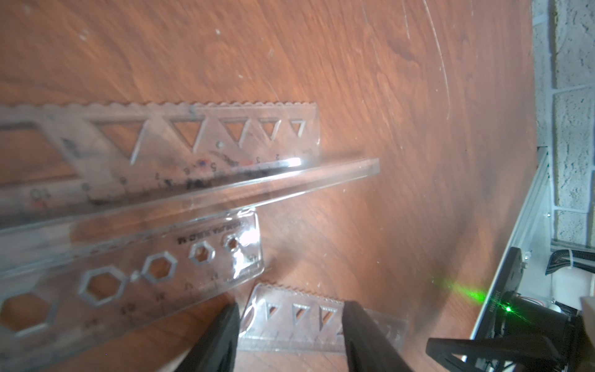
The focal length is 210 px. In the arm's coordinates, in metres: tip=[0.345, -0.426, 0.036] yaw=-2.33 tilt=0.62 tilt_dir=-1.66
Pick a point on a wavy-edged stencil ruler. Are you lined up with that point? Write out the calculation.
Wavy-edged stencil ruler: at (290, 321)
Where the gripper would land if it went straight down: (280, 290)
Error right in the image ≈ 0.006 m
Error up in the image ≈ -0.018 m
Image right, in the arm's axes = (cos(yaw), sin(yaw)) = (cos(-2.33), sin(-2.33)) = (-0.688, -0.725)
Image up, in the arm's axes = (-sin(yaw), cos(yaw)) = (0.725, -0.688)
Move = error right × image right + error up × image up = 0.006 × (-0.688, -0.725) + (-0.018) × (0.725, -0.688) = (-0.017, 0.008) m
Goal = tip + move = (0.345, -0.426) + (-0.017, 0.008) = (0.328, -0.418) m
Distance to move = √((-0.017)² + 0.008²) = 0.019 m
Lined up (within 0.02 m)? 0.019 < 0.02, so yes
